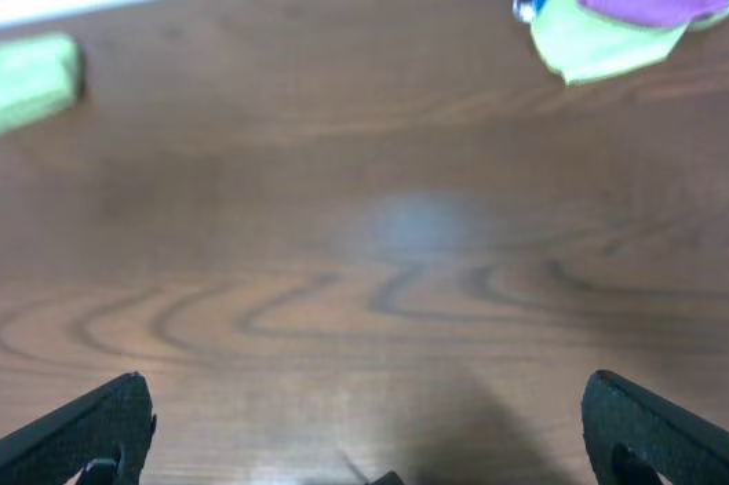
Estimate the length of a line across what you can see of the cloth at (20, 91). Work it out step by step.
Physical size: about 13.0 cm
Edges: (14, 41), (25, 125)
Size in the image = sqrt((25 - 14)^2 + (125 - 41)^2) = 85 px
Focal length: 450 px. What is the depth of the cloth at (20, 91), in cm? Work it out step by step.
Distance from the camera = focal length * physical size / size in the image = 450 * 13.0 / 85 = 68.8 cm
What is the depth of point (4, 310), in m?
0.511
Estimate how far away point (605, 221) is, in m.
0.432
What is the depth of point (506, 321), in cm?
40.8
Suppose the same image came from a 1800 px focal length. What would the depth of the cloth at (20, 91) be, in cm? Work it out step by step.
Distance from the camera = focal length * physical size / size in the image = 1800 * 13.0 / 85 = 275.3 cm
